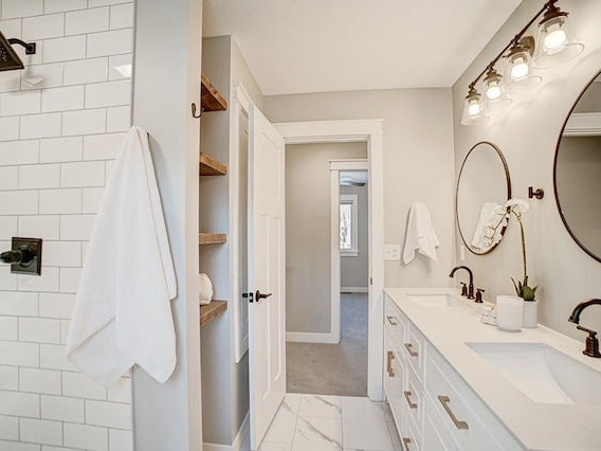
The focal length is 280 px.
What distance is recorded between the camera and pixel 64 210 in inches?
41.2

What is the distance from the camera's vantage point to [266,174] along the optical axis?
189 cm

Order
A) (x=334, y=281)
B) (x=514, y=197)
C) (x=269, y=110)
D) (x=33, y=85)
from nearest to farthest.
(x=33, y=85)
(x=514, y=197)
(x=269, y=110)
(x=334, y=281)

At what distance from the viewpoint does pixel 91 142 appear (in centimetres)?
104

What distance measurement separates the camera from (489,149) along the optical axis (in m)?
1.77

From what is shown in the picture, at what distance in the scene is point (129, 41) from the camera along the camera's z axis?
1036mm

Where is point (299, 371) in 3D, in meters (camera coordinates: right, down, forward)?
(-0.01, 1.44, 2.78)

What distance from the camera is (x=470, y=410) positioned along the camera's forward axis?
840mm

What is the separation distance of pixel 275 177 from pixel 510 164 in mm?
1459

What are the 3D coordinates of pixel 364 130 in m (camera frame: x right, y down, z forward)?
(0.52, -0.77, 2.30)

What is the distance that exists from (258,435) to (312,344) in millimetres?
1809

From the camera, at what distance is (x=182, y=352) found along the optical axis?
972mm

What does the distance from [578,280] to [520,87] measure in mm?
985

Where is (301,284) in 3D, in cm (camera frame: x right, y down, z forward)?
(1, 74, 354)

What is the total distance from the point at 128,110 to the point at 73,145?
0.25 m

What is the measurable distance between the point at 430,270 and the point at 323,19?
6.18ft

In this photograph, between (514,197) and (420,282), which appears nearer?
(514,197)

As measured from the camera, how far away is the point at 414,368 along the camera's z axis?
141 cm

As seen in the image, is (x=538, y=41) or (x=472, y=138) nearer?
(x=538, y=41)

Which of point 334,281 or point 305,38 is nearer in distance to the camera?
point 305,38

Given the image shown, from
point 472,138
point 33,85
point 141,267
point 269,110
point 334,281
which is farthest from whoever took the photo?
point 334,281

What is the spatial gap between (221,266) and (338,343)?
7.78 feet

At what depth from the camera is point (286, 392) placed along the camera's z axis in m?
2.39
